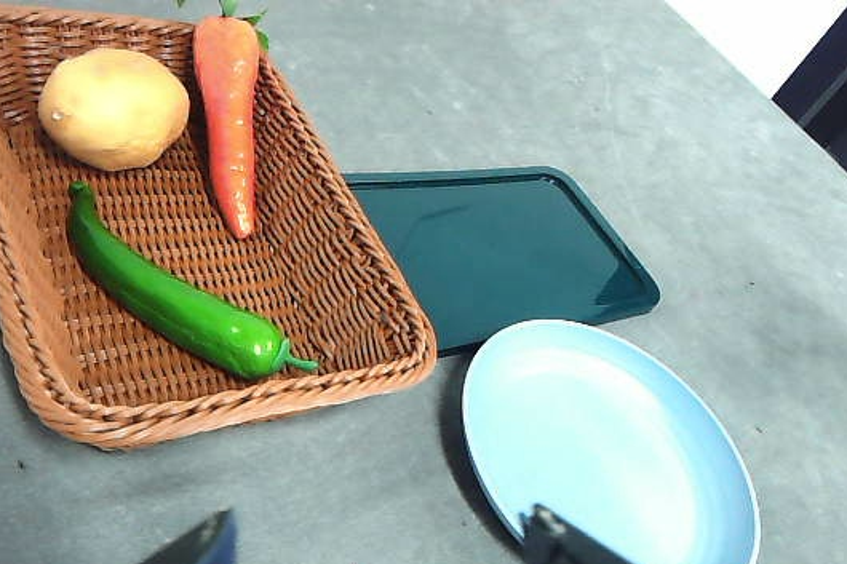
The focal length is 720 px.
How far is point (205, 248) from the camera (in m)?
0.423
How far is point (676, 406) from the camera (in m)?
0.494
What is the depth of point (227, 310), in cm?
35.9
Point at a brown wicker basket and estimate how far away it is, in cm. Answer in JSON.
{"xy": [11, 312], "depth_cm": 29.4}
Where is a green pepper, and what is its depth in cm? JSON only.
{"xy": [179, 304], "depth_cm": 35.6}
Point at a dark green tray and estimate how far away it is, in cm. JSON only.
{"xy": [499, 248], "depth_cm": 54.7}
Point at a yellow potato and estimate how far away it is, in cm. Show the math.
Position in the image: (115, 109)
Edges: (67, 153), (158, 61)
Size in the image = √((158 - 67)² + (153 - 61)²) = 129 px
True size ≈ 7.5 cm
Distance from the camera = focal length × true size / size in the image = 720 × 7.5 / 129 = 41.9 cm
